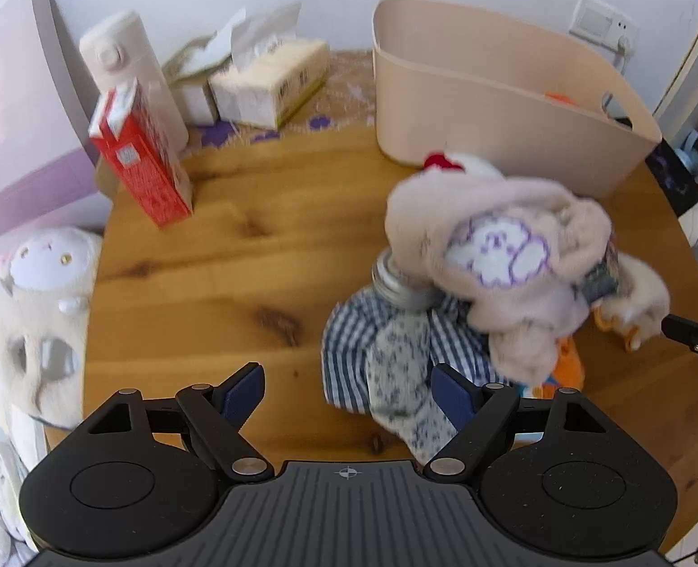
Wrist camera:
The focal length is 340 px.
Which of these two is further from the camera: the surface at column 205, row 197, the surface at column 165, row 285?
Answer: surface at column 205, row 197
I'm trying to figure out if the surface at column 303, row 191 or the surface at column 295, row 369 is closer to the camera. Which?
Answer: surface at column 295, row 369
In this picture, how far from the camera is the wooden table located at column 224, row 281, in inches? Just the number.
Answer: 9.7
What's the z-distance of the surface at column 414, row 88 from the camera, in inches? Just the number.
Answer: 7.8
